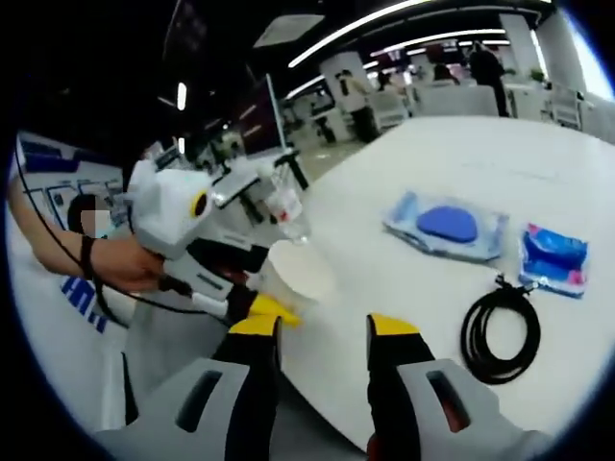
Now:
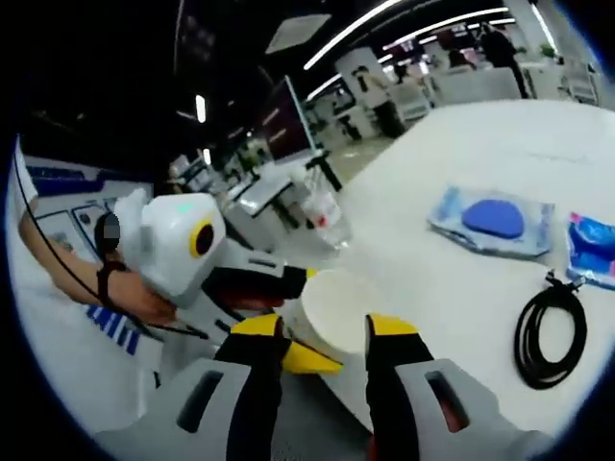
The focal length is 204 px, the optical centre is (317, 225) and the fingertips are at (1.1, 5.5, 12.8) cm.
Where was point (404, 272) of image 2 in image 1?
[356, 267]
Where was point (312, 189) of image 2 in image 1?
[278, 185]
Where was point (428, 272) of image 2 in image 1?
[379, 269]
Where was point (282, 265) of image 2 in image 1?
[250, 243]
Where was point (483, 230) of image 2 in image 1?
[437, 233]
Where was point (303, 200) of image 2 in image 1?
[267, 195]
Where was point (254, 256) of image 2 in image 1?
[228, 234]
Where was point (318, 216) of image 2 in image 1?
[280, 211]
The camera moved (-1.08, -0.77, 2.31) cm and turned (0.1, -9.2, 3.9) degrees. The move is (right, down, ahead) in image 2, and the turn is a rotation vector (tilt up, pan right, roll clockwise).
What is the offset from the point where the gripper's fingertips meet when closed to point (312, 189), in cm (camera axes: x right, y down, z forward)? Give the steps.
Match in image 1: (278, 185)
Lens distortion: small
Without the rotation = (278, 185) rotated by (-0.1, 9.2, -3.9) degrees = (309, 188)
Shift in x = 309 − 312 = -3 px, too small to triangulate
Depth by eye ≈ 34.2 cm
Right of the camera = (x − centre x) × depth / focal length = (312 − 317) × 34.2 / 204 = -0.8 cm
Down from the camera = (y − centre y) × depth / focal length = (189 − 225) × 34.2 / 204 = -6.0 cm
Offset = (right, down, depth) − fingertips = (-0.8, -6.0, 34.2) − (1.1, 5.5, 12.8) = (-1.9, -11.5, 21.4) cm
Between the fingers? no
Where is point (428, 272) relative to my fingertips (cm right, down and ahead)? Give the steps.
Match in image 1: (379, 269)
Lens distortion: too large to triangulate
Depth by eye ≈ 24.5 cm
Right of the camera ≈ 15.1 cm
Down from the camera ≈ 6.5 cm
Offset = (right, down, depth) − fingertips = (15.1, 6.5, 24.5) − (1.1, 5.5, 12.8) = (14.0, 1.0, 11.7) cm
Between the fingers? no
